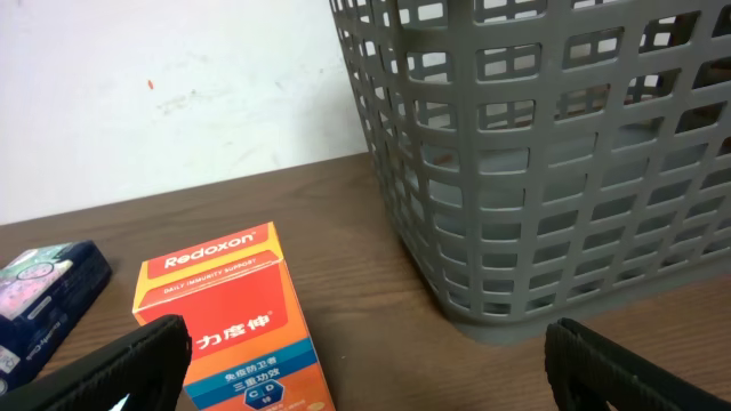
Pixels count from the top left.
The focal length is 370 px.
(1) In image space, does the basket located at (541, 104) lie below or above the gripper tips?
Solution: above
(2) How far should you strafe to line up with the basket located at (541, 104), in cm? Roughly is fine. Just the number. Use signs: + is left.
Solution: -8
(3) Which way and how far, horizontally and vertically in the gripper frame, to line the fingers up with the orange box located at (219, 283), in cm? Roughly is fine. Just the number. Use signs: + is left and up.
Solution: +7, -3
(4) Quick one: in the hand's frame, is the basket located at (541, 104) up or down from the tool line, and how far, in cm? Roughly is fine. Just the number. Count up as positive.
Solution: +4
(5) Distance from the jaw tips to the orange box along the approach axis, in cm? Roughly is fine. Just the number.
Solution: 6
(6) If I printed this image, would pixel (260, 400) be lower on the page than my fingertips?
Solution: yes
